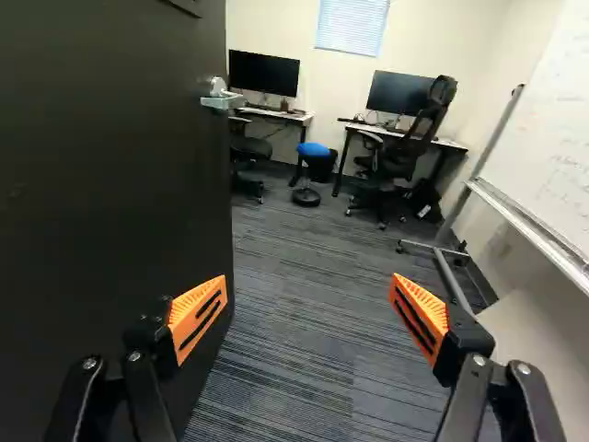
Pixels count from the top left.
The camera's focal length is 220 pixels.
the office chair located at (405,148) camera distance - 72 inches
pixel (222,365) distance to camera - 38 inches
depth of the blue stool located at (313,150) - 79 inches
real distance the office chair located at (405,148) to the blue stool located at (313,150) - 31 inches
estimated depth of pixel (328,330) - 46 inches
